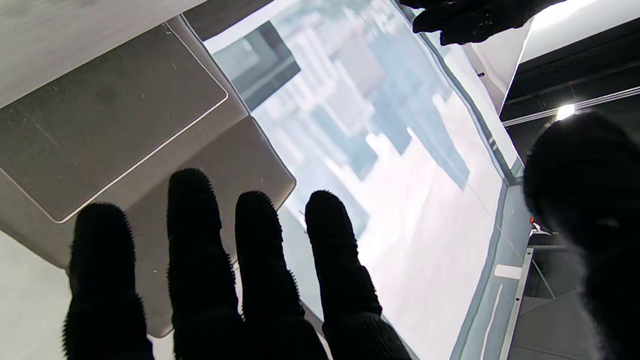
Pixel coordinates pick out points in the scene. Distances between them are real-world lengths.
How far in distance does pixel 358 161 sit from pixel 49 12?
60.9cm

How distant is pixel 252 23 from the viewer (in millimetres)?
652

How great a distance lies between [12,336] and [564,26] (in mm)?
4895

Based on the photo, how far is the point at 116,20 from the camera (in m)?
0.379

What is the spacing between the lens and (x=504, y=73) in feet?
5.849

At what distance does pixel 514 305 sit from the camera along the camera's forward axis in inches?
43.19

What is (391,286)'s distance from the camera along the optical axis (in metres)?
0.771

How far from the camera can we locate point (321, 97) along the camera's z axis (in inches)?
28.87

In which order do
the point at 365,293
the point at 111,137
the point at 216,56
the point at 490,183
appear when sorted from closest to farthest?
the point at 365,293 < the point at 111,137 < the point at 216,56 < the point at 490,183

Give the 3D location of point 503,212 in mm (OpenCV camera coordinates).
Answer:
(621, 111, 1145)

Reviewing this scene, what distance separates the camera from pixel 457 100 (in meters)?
1.079

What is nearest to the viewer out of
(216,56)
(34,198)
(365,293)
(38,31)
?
(365,293)

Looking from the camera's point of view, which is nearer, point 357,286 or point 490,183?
point 357,286

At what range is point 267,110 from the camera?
646mm

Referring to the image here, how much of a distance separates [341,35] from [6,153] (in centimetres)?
69.4

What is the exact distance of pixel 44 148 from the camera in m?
0.394

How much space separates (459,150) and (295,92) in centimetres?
60.2

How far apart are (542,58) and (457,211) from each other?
4281 millimetres

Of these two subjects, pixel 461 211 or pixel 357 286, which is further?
pixel 461 211

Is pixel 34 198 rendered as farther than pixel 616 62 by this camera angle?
No

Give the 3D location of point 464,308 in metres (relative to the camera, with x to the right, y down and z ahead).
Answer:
(0.397, 0.355, 0.927)

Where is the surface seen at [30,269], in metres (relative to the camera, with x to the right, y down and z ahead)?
(-0.362, 0.112, 0.380)

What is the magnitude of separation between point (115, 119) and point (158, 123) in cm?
5.9
